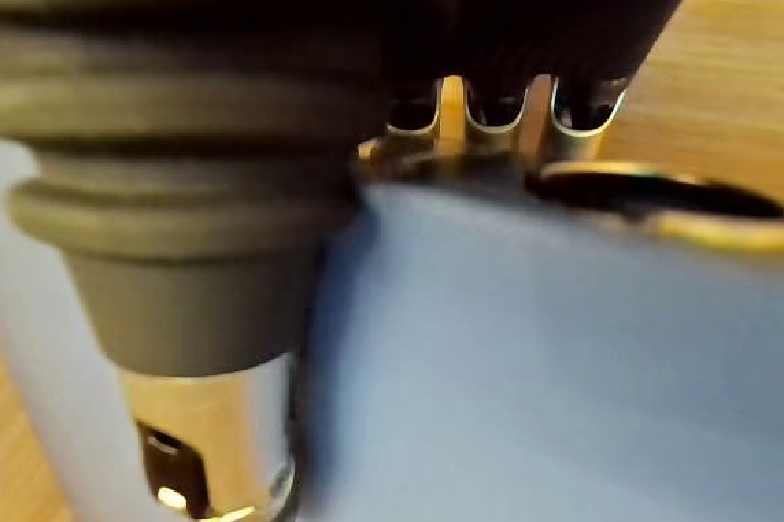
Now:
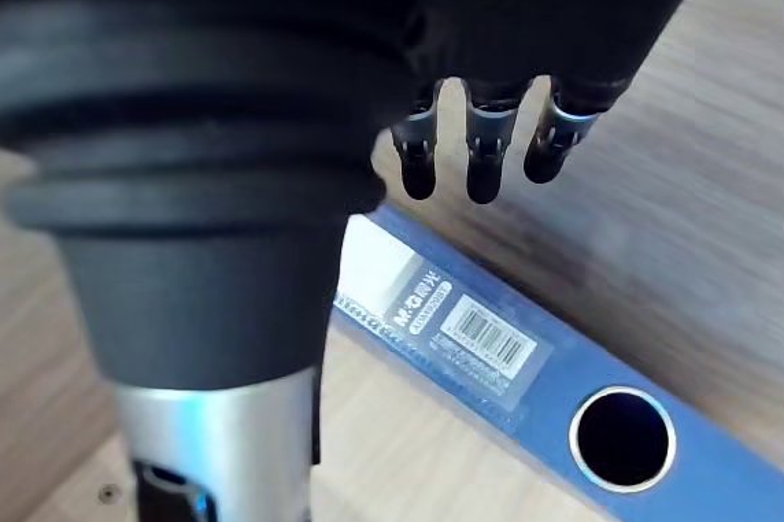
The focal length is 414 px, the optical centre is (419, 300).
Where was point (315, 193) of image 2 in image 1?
on the gripper
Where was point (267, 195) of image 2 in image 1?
on the gripper
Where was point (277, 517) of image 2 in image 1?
on the gripper
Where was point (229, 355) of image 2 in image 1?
on the gripper
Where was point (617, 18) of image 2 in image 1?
on the gripper
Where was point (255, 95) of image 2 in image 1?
on the gripper
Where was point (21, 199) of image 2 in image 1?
on the gripper
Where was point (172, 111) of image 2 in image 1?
on the gripper
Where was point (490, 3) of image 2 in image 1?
on the gripper
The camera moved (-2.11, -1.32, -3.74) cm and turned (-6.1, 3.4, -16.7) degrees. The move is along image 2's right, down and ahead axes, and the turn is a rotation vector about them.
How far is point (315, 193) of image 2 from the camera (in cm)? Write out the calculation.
Match in image 1: it moves with the camera, so can't triangulate
Depth by eye: about 4.2 cm
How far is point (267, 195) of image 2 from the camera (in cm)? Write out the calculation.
Match in image 1: it moves with the camera, so can't triangulate
Depth by eye: about 4.0 cm
